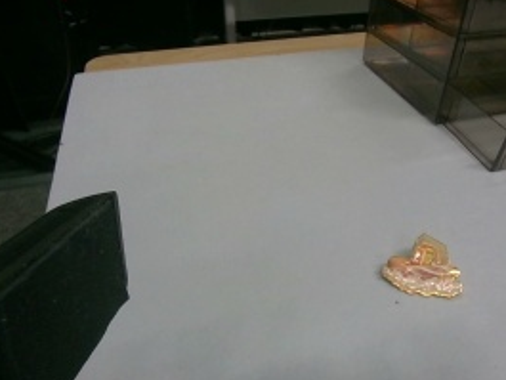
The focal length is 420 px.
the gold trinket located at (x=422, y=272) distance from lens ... 20.9 cm.
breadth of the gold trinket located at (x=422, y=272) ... 3.7 cm.
